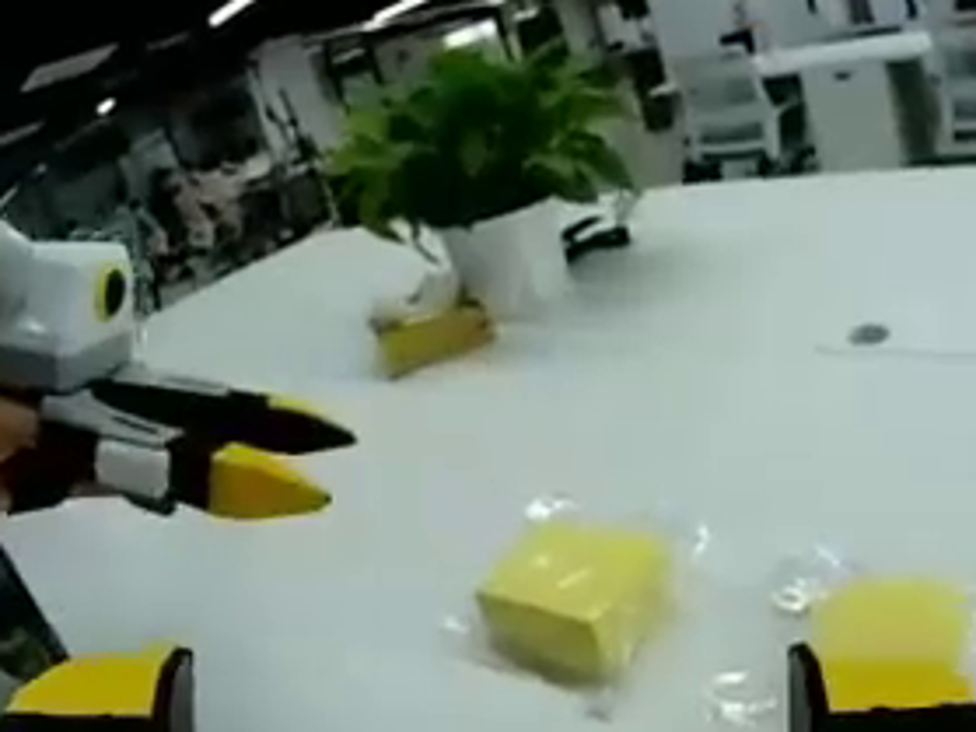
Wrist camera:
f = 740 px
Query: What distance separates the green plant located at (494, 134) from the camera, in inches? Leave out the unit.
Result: 32.0
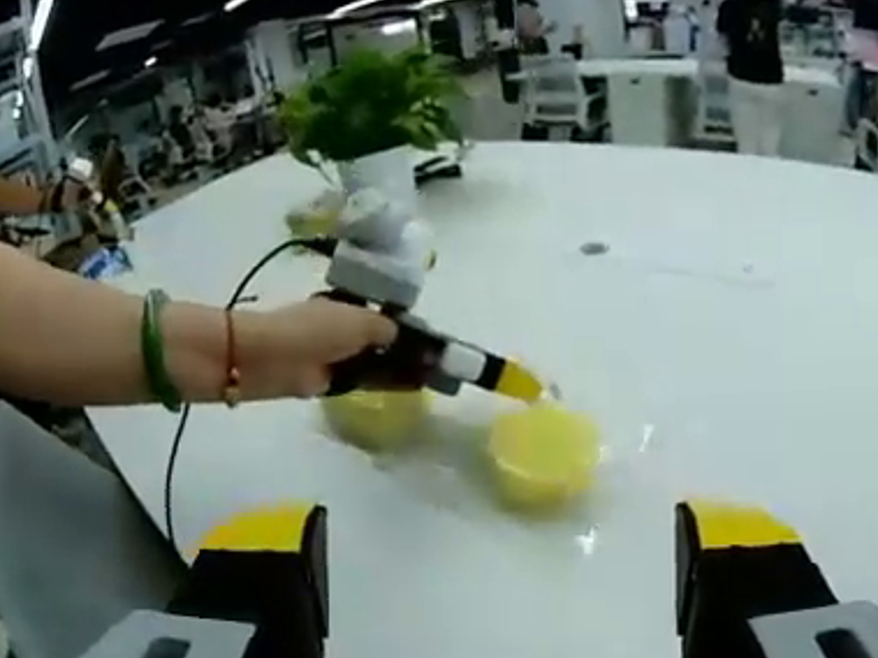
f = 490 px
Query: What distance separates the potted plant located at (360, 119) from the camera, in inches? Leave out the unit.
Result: 30.0
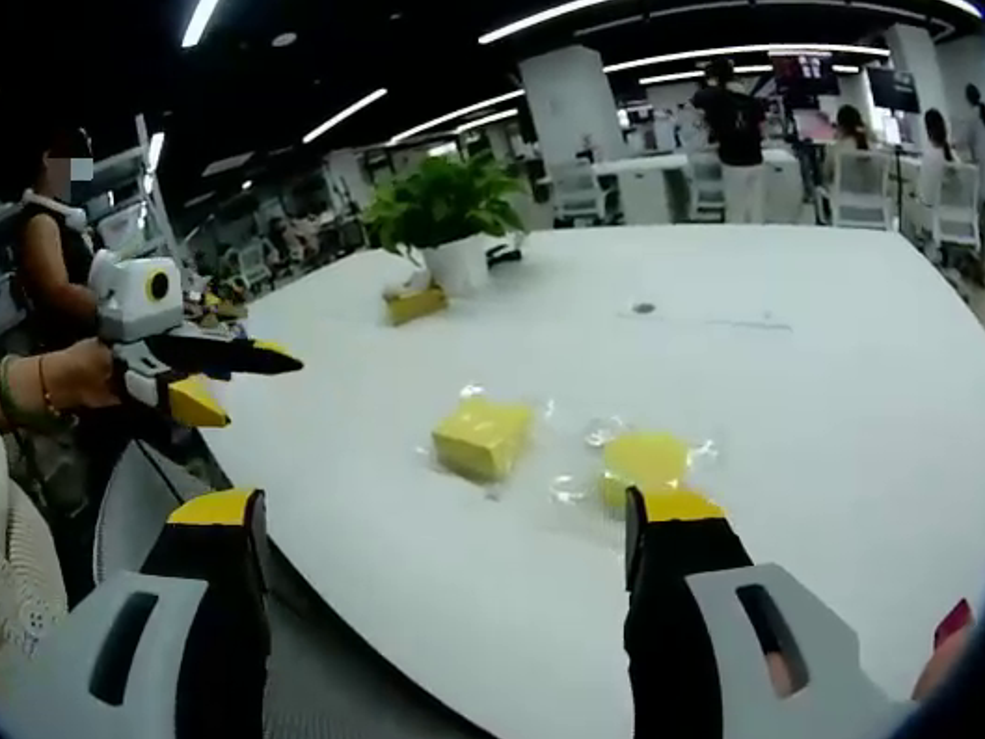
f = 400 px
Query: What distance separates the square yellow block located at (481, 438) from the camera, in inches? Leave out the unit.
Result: 14.5
